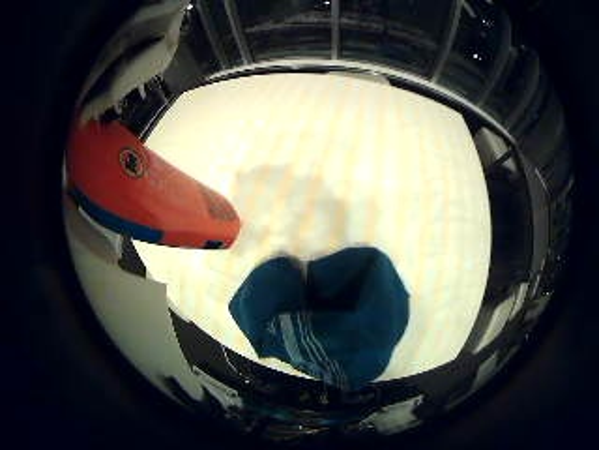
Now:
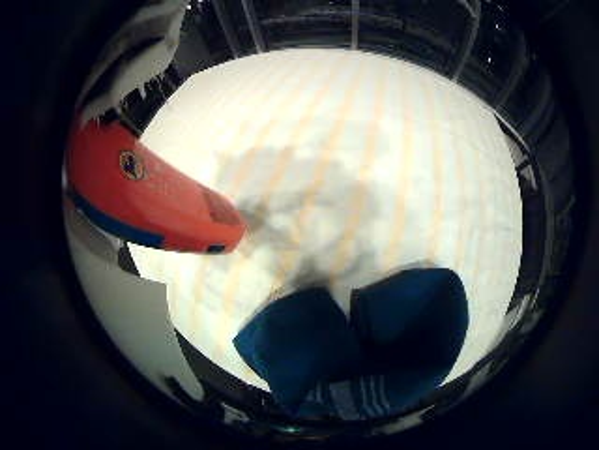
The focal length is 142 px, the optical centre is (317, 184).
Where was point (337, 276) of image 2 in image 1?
[297, 252]
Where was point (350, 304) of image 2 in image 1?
[307, 271]
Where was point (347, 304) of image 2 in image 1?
[304, 271]
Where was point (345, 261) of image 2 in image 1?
[301, 241]
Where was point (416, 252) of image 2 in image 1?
[354, 236]
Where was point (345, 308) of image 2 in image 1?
[302, 273]
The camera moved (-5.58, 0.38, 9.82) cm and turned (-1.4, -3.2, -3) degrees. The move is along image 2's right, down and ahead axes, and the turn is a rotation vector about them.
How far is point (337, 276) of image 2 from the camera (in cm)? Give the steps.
In image 1: (297, 252)
Lens distortion: too large to triangulate
Depth ≈ 15.8 cm
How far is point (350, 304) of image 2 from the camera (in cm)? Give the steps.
In image 1: (307, 271)
Lens distortion: too large to triangulate
Depth ≈ 13.9 cm
